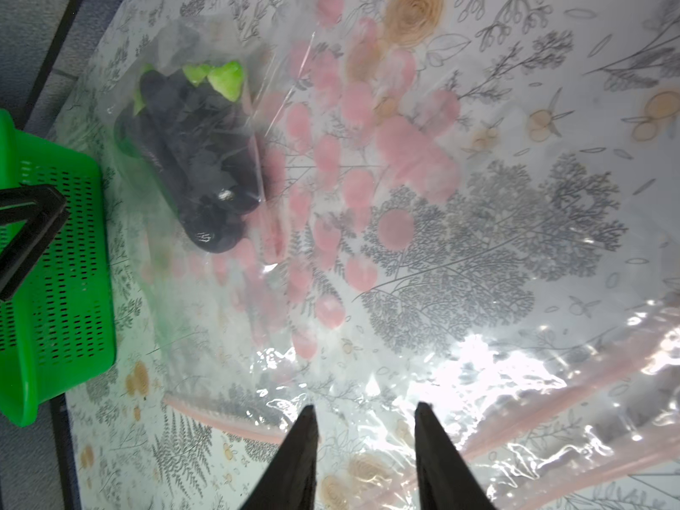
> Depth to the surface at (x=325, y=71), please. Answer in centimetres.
22.1 centimetres.
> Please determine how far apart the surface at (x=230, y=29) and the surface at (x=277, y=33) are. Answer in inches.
2.6 inches.
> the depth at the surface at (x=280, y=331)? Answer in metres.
0.259 metres.
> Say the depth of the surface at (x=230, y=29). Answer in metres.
0.281 metres.
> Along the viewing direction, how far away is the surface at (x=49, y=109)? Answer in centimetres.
59.6 centimetres.
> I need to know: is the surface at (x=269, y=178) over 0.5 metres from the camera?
No.
